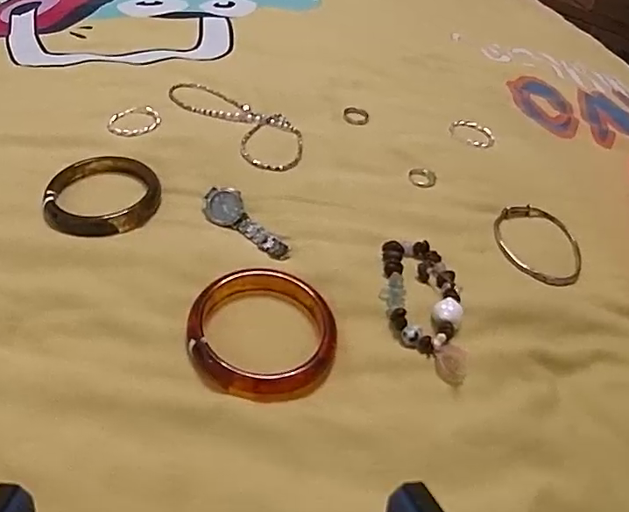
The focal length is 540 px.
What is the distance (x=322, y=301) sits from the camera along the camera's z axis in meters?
0.28

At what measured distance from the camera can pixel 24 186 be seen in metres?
0.32

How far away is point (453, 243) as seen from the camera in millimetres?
333

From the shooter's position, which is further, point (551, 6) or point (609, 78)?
point (551, 6)

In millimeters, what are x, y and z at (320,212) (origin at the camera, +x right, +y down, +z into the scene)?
(4, -27, 336)

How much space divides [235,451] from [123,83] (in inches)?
13.50

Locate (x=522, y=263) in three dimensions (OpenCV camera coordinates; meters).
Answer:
(0.135, 0.001, 0.331)

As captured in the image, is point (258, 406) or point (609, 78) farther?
point (609, 78)

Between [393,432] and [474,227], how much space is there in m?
0.17

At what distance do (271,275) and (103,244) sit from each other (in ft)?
0.33

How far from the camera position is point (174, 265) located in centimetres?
29.0

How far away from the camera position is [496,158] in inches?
16.39

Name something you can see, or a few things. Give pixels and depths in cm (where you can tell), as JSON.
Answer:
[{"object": "looped chain", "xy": [245, 125]}, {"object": "thin gold bangle", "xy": [539, 244]}, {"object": "dark bangle", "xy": [102, 195]}, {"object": "wristwatch", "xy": [243, 220], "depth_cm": 32.1}, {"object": "amber bangle", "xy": [260, 336]}, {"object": "beaded bracelet", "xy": [425, 305]}]

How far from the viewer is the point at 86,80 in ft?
1.43

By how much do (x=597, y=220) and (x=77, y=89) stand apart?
441mm

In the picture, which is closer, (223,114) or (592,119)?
(223,114)

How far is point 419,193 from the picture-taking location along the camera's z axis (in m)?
0.36

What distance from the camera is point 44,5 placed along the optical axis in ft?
1.94
